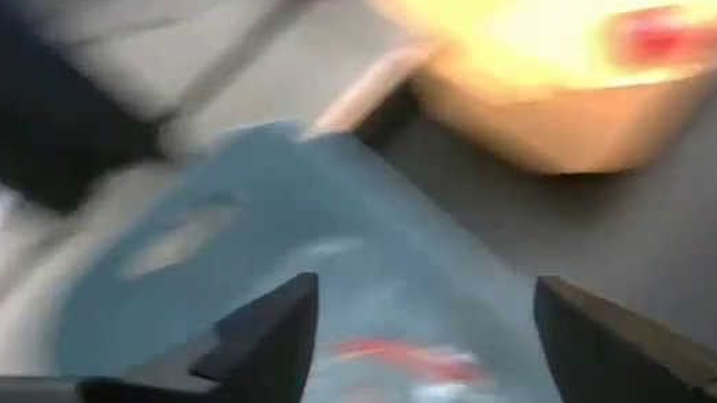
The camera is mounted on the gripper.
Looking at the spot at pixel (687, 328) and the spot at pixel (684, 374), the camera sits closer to the spot at pixel (684, 374).
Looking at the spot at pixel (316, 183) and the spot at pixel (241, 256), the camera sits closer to the spot at pixel (316, 183).
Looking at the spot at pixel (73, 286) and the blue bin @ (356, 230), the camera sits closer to the spot at pixel (73, 286).
